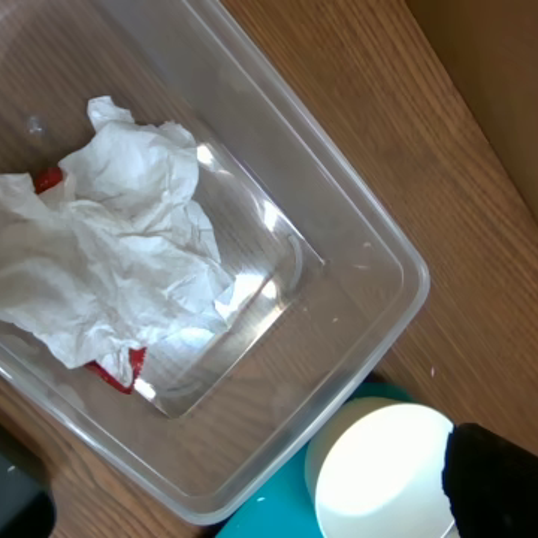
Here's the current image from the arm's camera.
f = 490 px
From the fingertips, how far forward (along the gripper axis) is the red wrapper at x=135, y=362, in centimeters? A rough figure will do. Around 15 cm
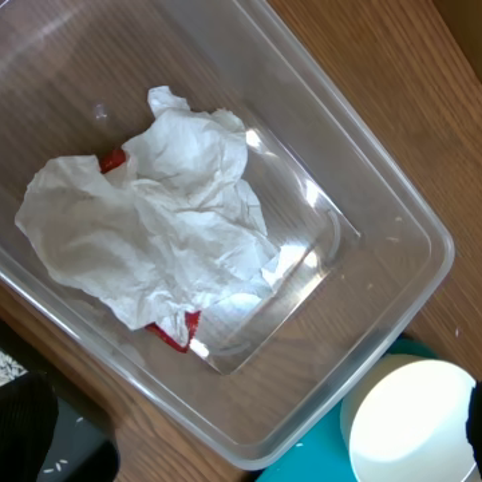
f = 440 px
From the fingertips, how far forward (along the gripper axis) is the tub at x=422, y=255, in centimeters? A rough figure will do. Around 17 cm
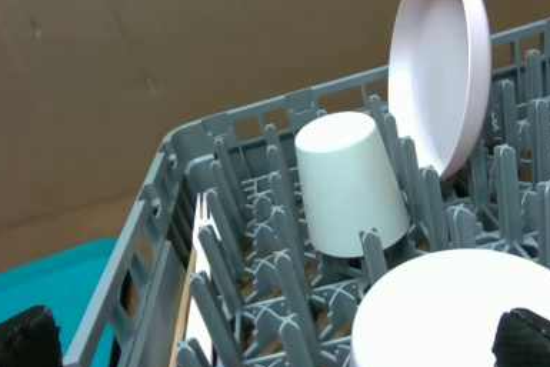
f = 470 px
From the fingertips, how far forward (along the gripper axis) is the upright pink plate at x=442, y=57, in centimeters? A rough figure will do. Around 32 cm
